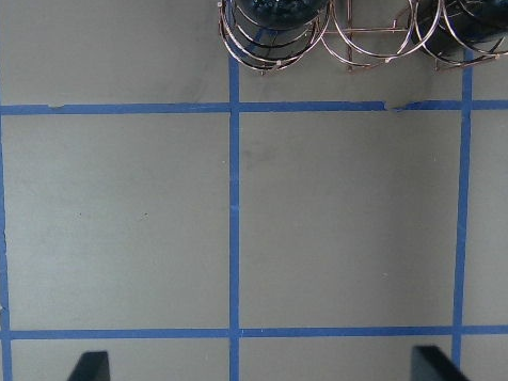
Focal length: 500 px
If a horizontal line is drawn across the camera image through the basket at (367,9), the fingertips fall below it.
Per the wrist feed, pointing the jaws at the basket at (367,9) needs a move up.
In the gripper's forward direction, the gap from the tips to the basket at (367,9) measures 14 inches.
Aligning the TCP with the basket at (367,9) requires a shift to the right.
